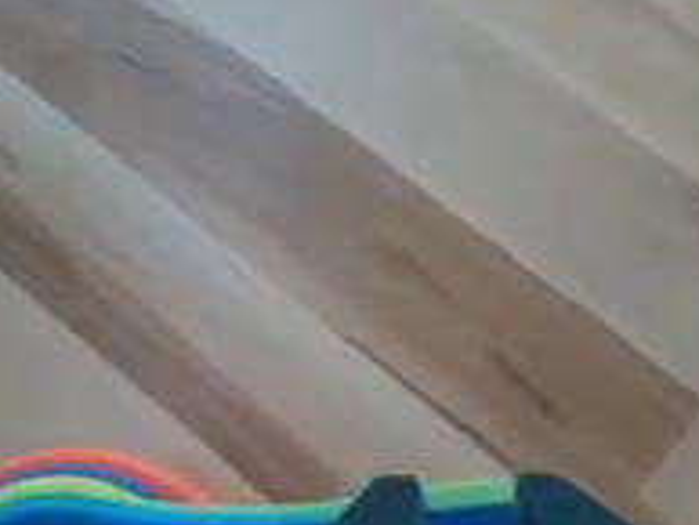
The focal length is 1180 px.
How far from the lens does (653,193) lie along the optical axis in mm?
304

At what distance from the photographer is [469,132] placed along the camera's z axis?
1.032ft

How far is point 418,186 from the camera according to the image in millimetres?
313

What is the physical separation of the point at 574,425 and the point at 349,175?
88 mm

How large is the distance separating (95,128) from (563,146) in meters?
0.128

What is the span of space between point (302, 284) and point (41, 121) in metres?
0.089

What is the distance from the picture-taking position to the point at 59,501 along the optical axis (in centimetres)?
23.8

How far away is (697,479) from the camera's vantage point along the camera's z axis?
0.941 feet

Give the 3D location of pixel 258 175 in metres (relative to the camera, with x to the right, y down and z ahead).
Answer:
(-0.024, -0.023, 0.320)

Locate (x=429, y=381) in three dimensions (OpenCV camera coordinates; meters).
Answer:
(0.021, 0.031, 0.302)

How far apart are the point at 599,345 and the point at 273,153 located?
0.331 feet

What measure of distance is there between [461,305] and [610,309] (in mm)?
38

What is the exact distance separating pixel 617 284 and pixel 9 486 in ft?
0.512

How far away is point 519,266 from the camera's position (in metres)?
0.305

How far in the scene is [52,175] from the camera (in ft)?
1.081

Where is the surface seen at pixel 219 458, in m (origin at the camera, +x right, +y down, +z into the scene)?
(-0.034, 0.051, 0.306)

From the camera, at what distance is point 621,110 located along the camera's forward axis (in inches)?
12.18

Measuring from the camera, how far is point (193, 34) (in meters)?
0.332
